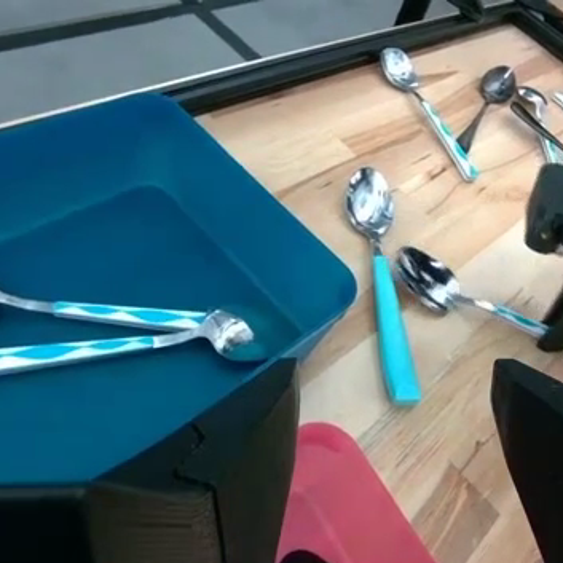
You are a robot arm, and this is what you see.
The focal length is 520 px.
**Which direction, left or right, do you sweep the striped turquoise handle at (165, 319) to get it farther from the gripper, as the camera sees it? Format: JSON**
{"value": "left"}

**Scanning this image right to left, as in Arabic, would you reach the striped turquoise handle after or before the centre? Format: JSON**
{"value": "after"}

